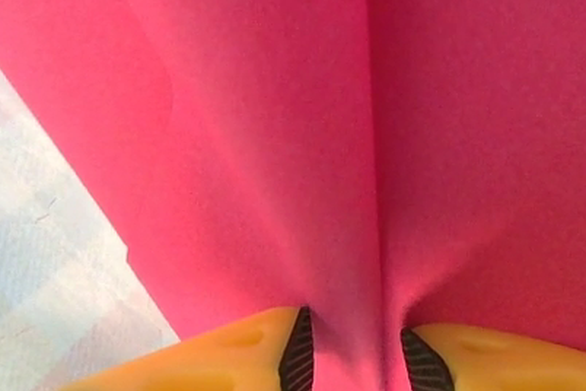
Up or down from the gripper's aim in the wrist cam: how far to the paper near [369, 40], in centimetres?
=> up 5.3 centimeters
